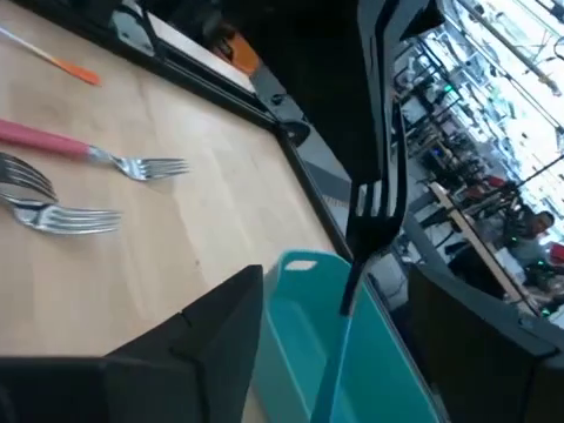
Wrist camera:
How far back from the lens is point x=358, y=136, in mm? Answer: 141 millimetres.
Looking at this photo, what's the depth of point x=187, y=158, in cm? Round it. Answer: 45 centimetres.
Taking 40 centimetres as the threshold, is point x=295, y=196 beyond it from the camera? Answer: Yes.
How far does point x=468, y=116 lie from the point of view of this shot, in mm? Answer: 4258 millimetres.
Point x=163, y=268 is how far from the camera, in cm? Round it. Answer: 32 centimetres.
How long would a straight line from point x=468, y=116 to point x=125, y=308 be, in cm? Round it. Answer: 472 centimetres.
